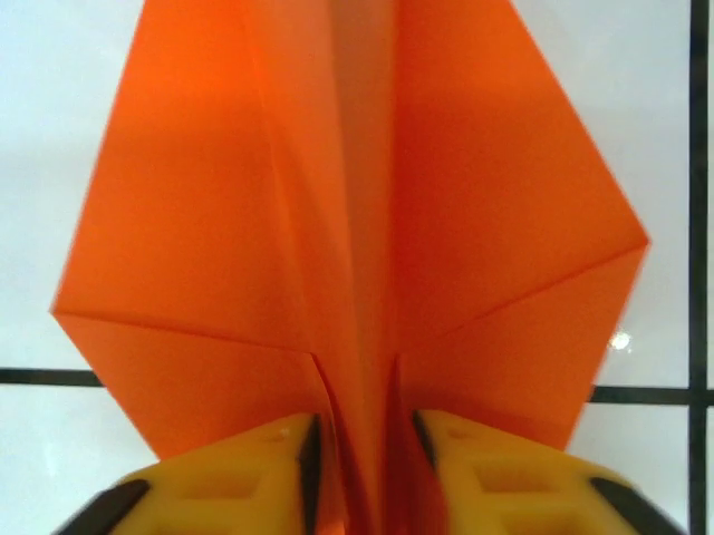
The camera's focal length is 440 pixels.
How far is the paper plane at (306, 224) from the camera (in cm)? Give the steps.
Physical size ≈ 11.6 cm
Opposite edges: (98, 158), (616, 323)
Size in pixels = √((616 - 98)² + (323 - 158)²) = 544 px
Distance = focal length × physical size / size in pixels = 440 × 11.6 / 544 = 9.4 cm
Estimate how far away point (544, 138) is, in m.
0.090
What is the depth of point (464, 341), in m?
0.091
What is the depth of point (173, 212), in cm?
9.3
